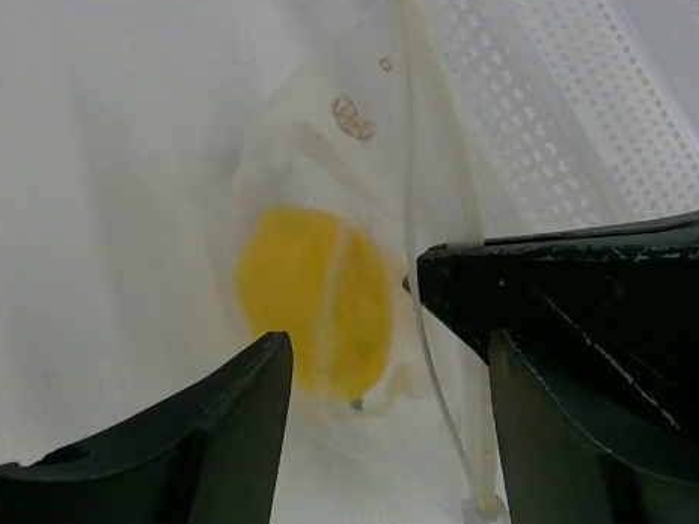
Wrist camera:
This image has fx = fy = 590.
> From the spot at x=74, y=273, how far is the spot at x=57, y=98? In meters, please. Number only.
0.082
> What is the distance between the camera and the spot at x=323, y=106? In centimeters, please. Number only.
32.5
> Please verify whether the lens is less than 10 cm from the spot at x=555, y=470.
Yep
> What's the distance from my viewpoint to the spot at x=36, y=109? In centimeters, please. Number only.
27.4
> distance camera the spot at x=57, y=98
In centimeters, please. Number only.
27.8
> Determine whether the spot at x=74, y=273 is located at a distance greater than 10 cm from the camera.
Yep
